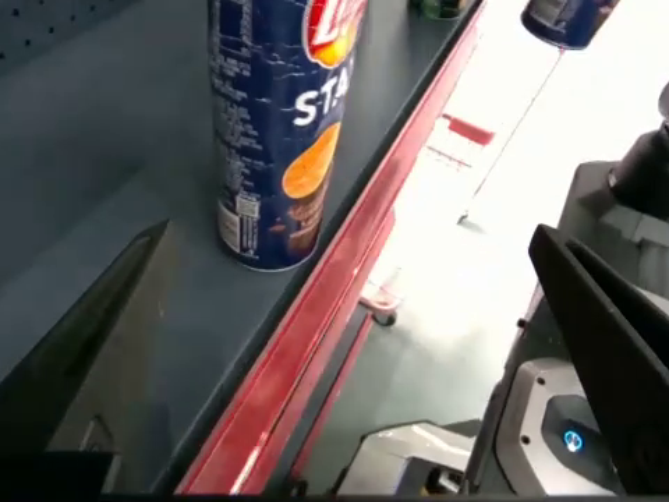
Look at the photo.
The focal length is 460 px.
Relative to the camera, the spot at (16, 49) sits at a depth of 0.37 m.
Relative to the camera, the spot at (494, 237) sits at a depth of 1.72 m.
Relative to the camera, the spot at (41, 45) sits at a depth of 0.39 m.
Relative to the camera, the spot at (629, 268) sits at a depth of 0.50 m.
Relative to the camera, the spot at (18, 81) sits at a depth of 0.37 m.
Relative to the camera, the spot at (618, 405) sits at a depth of 0.09 m.
